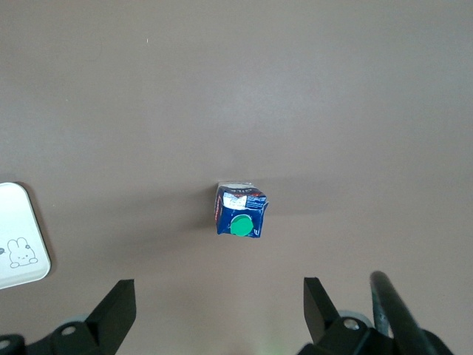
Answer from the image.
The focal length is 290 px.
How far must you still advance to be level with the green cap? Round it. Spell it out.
twenty-five centimetres
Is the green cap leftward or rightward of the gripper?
right
